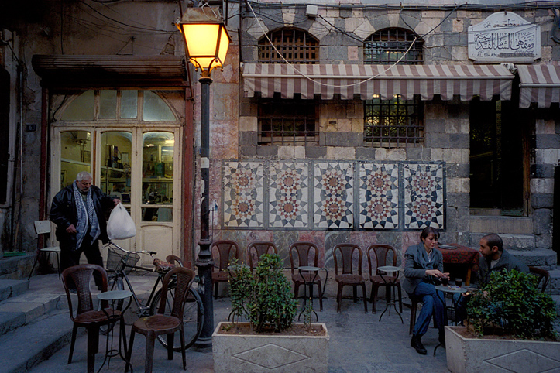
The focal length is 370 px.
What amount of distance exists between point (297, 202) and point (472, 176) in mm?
4697

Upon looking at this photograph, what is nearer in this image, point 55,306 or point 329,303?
point 55,306

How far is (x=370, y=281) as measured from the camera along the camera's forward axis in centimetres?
650

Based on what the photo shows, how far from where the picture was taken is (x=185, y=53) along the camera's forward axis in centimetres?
689

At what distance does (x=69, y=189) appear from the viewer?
5.73m

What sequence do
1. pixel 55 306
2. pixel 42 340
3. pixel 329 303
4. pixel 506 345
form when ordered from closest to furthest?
pixel 506 345, pixel 42 340, pixel 55 306, pixel 329 303

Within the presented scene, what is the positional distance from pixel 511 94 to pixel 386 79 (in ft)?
8.58

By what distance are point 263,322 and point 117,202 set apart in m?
3.13

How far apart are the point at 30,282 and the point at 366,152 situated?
6.50 metres

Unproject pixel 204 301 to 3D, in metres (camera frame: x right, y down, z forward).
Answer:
(-0.88, 1.34, 4.27)

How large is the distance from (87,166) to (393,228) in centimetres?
613

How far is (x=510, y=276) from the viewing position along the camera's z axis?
358cm

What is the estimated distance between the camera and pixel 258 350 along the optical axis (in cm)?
343

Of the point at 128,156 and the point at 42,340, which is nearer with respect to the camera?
the point at 42,340

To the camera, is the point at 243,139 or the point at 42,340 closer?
the point at 42,340

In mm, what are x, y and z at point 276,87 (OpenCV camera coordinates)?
(-56, -1805, 6648)

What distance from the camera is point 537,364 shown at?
11.0ft

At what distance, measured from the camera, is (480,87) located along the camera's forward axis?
6605 millimetres

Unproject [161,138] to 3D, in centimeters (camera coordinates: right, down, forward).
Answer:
(-234, -94, 724)

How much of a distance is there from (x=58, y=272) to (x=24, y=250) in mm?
930

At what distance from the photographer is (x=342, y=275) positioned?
246 inches

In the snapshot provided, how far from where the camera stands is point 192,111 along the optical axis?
23.2ft

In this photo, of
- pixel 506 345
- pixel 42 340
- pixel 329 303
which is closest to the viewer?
pixel 506 345
